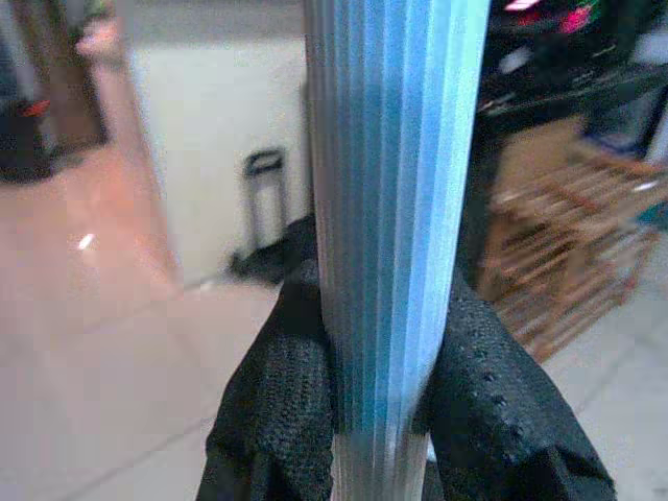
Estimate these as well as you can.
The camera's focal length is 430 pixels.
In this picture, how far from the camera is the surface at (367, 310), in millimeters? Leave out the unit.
64
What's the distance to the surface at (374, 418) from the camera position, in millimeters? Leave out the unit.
73
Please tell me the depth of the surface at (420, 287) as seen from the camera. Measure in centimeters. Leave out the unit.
6.2
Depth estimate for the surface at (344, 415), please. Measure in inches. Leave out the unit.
3.0
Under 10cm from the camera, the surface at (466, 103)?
Yes.
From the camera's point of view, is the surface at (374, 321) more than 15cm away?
No.
